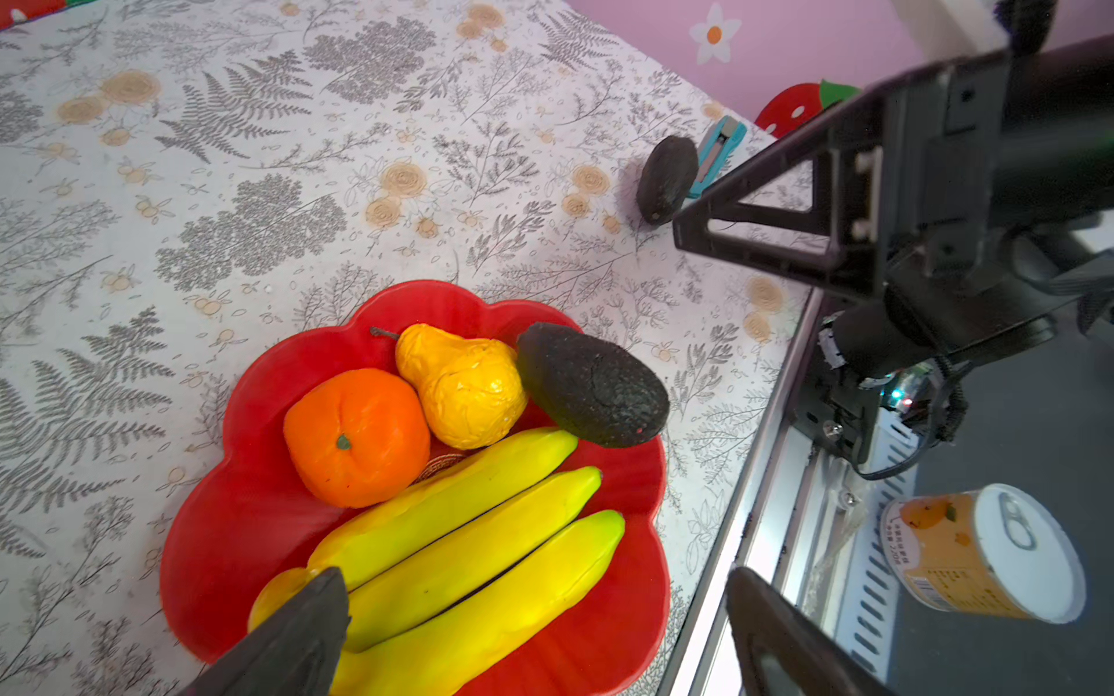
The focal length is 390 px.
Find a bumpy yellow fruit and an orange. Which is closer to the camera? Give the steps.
Bumpy yellow fruit: at (462, 373), depth ~ 21.5 cm
Orange: at (354, 428), depth ~ 19.1 cm
Compare the depths: 19.1 < 21.5
Closer to the camera: orange
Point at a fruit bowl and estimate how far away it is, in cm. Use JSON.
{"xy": [249, 528], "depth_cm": 19.8}
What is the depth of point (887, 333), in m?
0.290
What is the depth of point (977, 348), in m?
0.255
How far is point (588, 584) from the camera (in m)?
0.211
